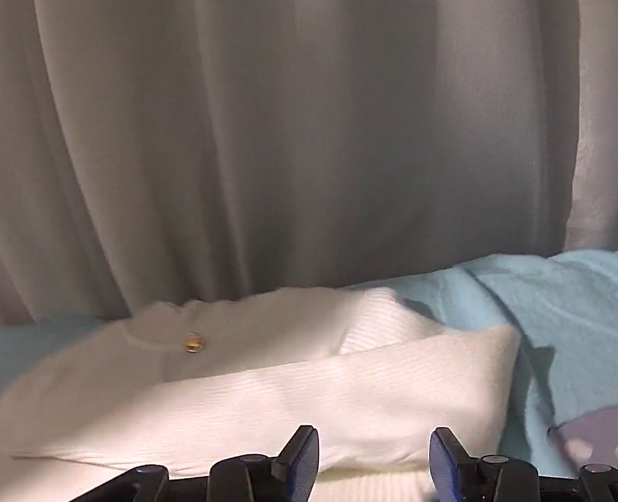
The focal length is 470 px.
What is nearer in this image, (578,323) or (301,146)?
(578,323)

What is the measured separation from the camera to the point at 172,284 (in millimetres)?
527

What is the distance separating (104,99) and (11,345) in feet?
1.053

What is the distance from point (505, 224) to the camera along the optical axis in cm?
44.7

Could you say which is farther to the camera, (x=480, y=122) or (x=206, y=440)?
(x=480, y=122)

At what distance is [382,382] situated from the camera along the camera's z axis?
24.9 cm

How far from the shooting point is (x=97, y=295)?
1.783ft

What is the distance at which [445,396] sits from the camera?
0.740ft

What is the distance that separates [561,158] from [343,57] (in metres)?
0.228

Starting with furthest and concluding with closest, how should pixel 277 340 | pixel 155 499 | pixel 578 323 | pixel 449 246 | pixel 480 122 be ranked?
1. pixel 449 246
2. pixel 480 122
3. pixel 277 340
4. pixel 578 323
5. pixel 155 499

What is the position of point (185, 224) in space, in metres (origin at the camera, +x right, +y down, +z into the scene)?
(-0.133, -0.031, 0.499)

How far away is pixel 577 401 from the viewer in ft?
0.722

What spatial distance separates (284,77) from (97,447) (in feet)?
1.115

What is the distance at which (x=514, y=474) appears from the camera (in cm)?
7.6

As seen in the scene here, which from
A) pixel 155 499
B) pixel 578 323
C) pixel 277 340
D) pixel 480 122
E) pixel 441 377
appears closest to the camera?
pixel 155 499

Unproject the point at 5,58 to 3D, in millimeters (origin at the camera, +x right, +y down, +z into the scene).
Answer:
(-346, -230, 420)

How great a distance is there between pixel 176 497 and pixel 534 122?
42.5 centimetres

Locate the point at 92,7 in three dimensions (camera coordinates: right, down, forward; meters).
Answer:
(-0.218, -0.246, 0.387)

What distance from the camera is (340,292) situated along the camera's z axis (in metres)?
0.372

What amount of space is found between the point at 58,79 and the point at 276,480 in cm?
45.7

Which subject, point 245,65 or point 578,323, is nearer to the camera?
point 578,323

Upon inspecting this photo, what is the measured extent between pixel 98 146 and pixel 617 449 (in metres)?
0.495

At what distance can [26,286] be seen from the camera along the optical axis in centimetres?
54.3
